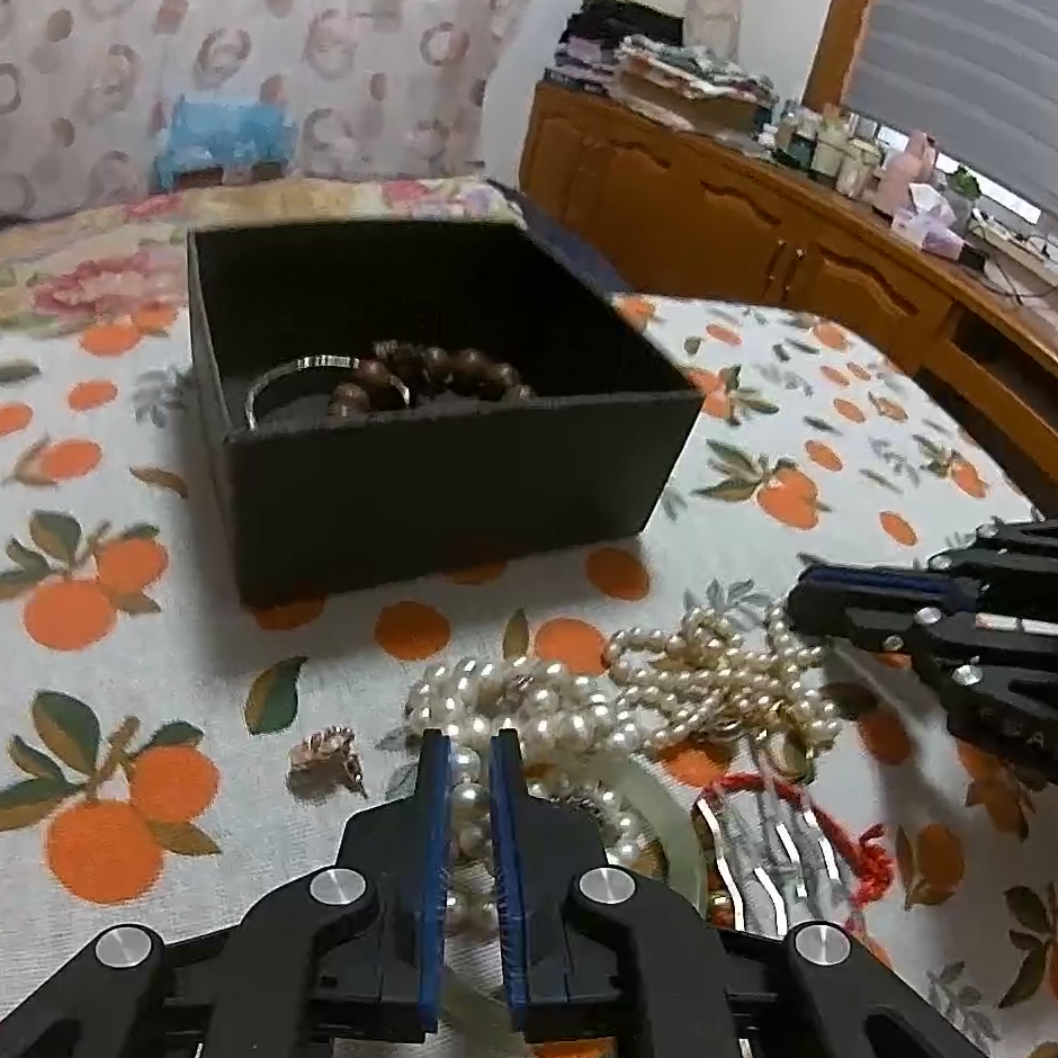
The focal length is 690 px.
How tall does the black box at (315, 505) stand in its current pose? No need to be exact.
6cm
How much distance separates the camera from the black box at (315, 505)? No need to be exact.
16cm
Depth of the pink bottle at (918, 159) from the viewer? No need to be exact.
111cm
